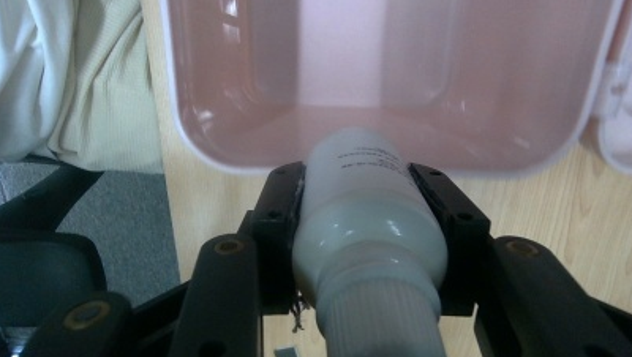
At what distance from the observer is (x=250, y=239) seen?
7.4 centimetres

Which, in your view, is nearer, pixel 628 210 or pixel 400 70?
pixel 400 70

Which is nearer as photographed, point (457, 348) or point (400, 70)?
point (400, 70)

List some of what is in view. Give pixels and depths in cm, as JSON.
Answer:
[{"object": "white bottle", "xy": [364, 217], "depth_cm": 6.9}]

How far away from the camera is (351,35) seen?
0.23 meters

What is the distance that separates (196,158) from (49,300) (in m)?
0.19

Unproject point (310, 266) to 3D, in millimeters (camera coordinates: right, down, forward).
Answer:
(-1, 18, 72)

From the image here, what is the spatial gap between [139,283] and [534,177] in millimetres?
1133

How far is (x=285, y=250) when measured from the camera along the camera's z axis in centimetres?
7.7

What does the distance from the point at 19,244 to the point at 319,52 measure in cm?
28.4

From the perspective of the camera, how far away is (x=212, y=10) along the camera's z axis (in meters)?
0.21

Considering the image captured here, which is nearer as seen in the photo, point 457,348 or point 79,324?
point 79,324

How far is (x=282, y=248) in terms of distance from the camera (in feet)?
0.25

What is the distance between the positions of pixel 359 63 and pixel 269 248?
0.634 feet

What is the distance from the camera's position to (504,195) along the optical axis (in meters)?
0.28

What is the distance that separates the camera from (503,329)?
0.211ft

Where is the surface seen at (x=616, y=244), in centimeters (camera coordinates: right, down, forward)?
(26.9, 5.9, 30.2)

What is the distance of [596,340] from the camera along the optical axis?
0.162ft
